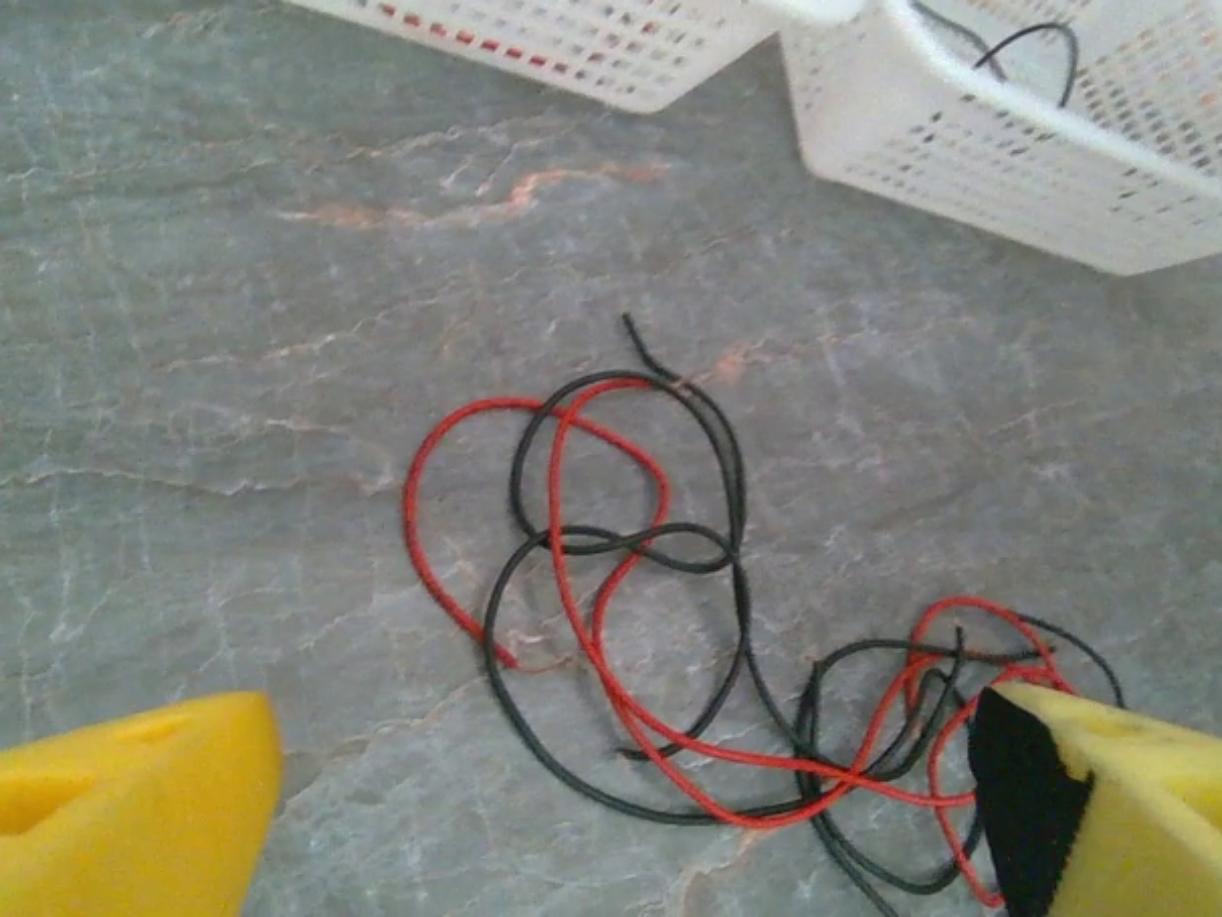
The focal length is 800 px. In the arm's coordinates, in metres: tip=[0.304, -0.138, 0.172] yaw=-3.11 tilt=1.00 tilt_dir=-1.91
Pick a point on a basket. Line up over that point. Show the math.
Basket: pixel (623, 27)
Where the gripper would land: (352, 782)
Error right in the image ≈ 0.052 m
Error up in the image ≈ 0.261 m
Image right, in the arm's axes = (cos(yaw), sin(yaw)) = (cos(-3.11), sin(-3.11)) = (-1.000, -0.032)
Image up, in the arm's axes = (-sin(yaw), cos(yaw)) = (0.032, -1.000)
Move = error right × image right + error up × image up = 0.052 × (-1.000, -0.032) + 0.261 × (0.032, -1.000) = (-0.044, -0.263) m
Goal = tip + move = (0.304, -0.138) + (-0.044, -0.263) = (0.260, -0.401) m
Length of the move = √((-0.044)² + (-0.263)²) = 0.267 m
Lined up before moving (within 0.02 m)? 0.267 ≥ 0.02, so no
